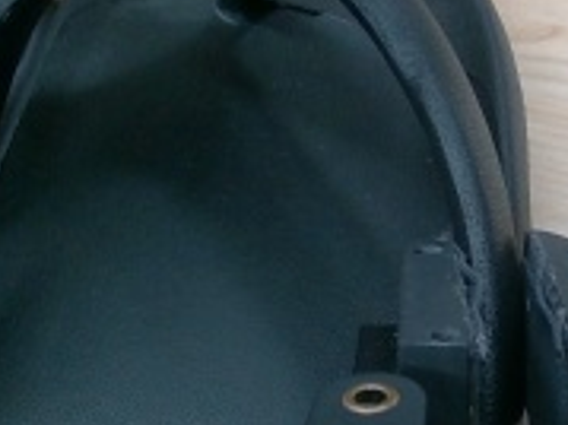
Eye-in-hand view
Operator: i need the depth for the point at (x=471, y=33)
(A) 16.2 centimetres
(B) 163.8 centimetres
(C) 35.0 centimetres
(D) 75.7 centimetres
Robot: A
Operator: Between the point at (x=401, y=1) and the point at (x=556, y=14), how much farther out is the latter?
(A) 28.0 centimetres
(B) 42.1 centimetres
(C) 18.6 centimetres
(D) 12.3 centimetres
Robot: D
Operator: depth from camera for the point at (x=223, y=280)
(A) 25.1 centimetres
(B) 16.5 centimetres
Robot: B
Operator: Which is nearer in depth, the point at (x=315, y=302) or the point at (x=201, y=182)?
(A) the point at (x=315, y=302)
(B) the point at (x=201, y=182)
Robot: A
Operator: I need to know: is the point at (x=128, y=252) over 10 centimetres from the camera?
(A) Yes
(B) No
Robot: A
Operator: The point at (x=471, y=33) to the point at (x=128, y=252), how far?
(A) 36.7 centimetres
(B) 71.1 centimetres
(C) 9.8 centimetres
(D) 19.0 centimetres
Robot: C
